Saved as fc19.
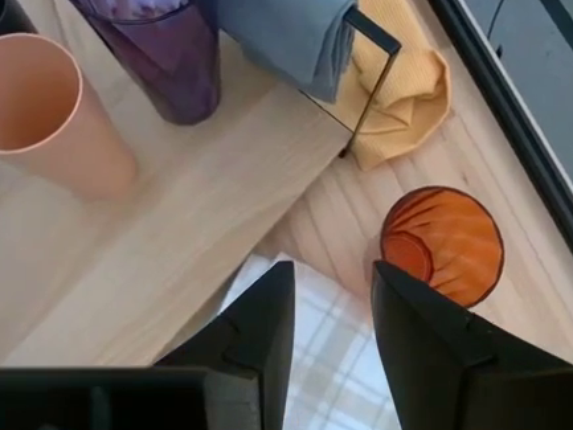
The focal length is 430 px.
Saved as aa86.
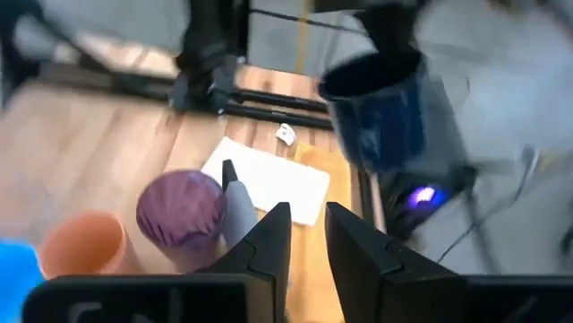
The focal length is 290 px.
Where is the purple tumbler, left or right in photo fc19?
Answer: left
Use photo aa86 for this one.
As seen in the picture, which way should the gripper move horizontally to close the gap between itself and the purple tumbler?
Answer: left
